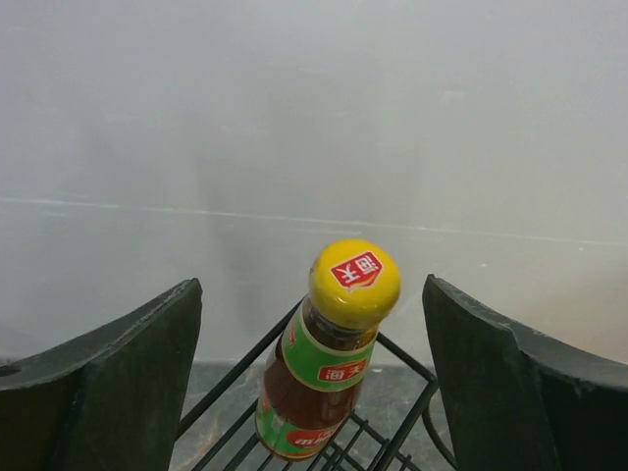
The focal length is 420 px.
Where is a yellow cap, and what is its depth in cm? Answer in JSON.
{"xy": [353, 275], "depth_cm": 14.2}
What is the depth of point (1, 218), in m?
0.273
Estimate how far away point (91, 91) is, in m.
0.209
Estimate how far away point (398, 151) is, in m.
0.250
